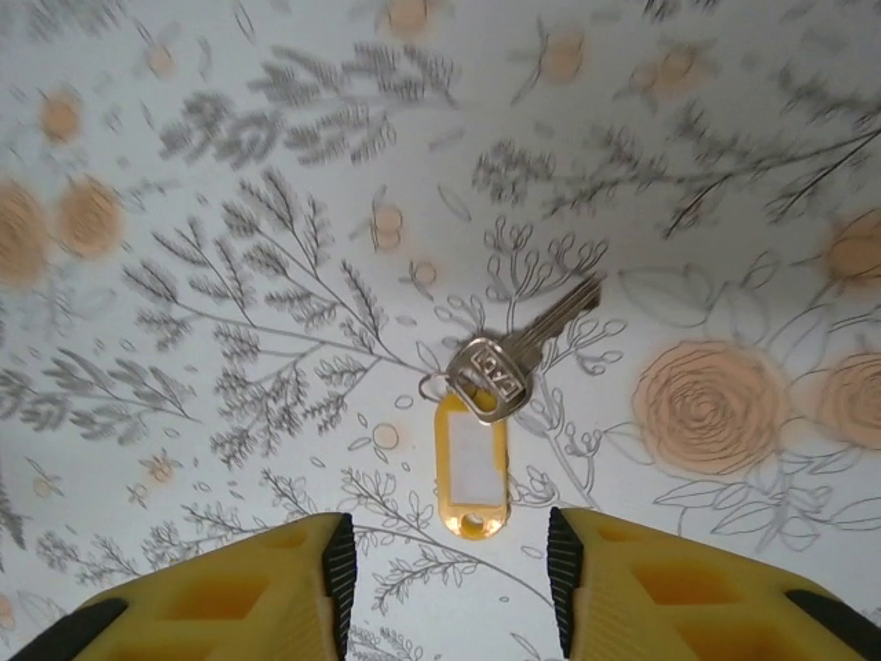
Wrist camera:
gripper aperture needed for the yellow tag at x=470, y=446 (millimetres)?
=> about 22 millimetres
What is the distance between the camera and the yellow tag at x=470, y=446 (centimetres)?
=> about 16.8 centimetres
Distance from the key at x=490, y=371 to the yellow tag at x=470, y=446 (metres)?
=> about 0.026 metres
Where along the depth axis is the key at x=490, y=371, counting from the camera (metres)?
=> about 0.162 metres
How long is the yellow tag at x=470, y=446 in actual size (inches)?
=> about 1.7 inches
